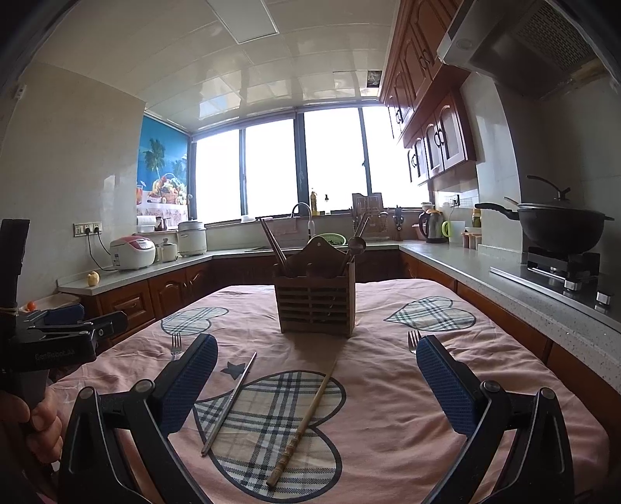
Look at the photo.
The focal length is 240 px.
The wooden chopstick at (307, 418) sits 23cm from the camera.
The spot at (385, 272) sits 168cm from the camera.
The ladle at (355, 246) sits 43cm from the camera.
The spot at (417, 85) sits 110cm from the camera.
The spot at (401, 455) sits 16cm from the camera.
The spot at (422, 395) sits 24cm from the camera.
